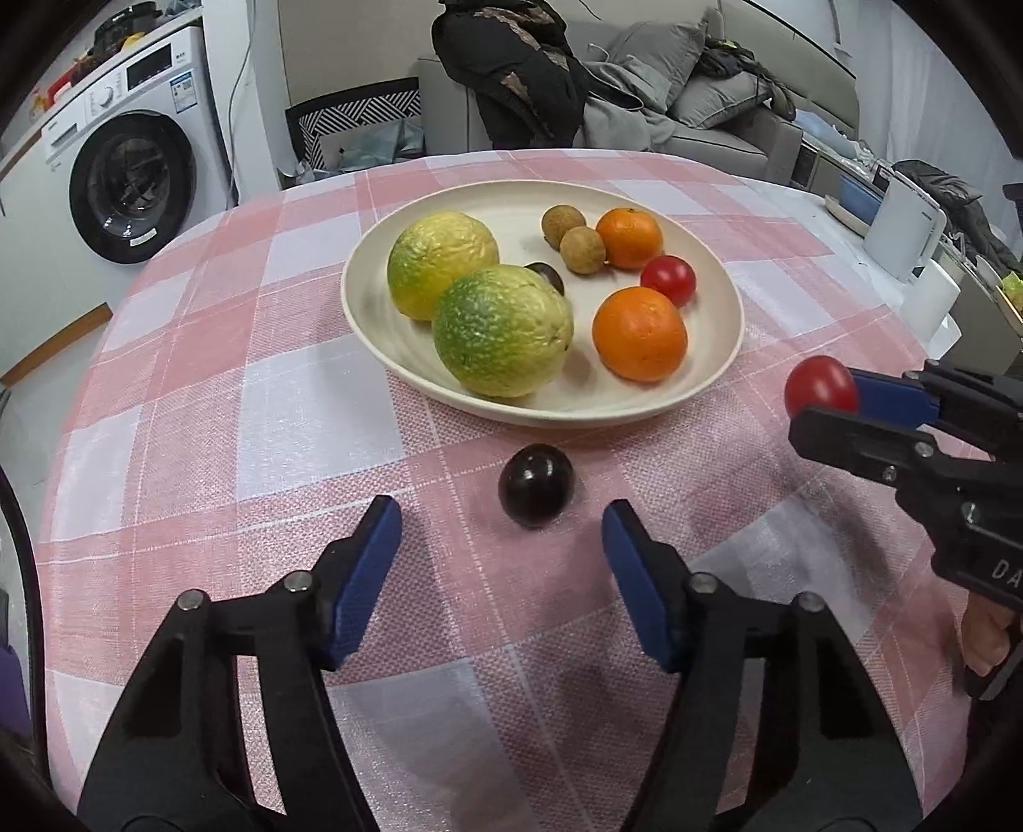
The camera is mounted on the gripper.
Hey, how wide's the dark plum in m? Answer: I'd put it at 0.025 m.
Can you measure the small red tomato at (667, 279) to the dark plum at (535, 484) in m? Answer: 0.124 m
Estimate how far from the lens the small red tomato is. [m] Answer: About 0.172 m from the camera.
